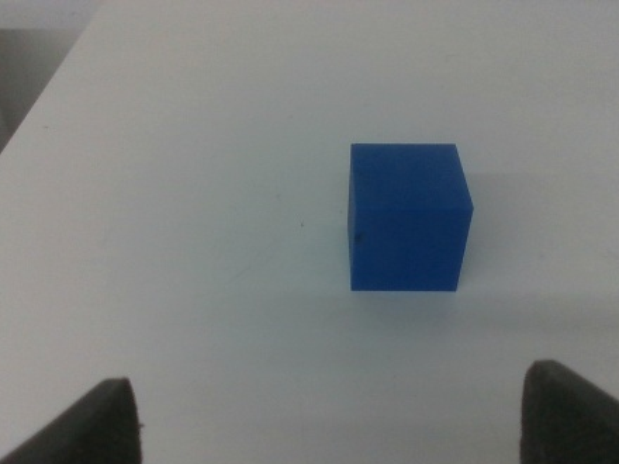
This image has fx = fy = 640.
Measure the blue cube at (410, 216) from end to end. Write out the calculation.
Real size ≈ 6.6 cm
Opposite edges: (410, 144), (410, 290)
Size in the image = 290 − 144 = 146 px
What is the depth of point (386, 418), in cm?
24.1
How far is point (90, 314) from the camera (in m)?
0.28
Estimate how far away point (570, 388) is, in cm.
10.1
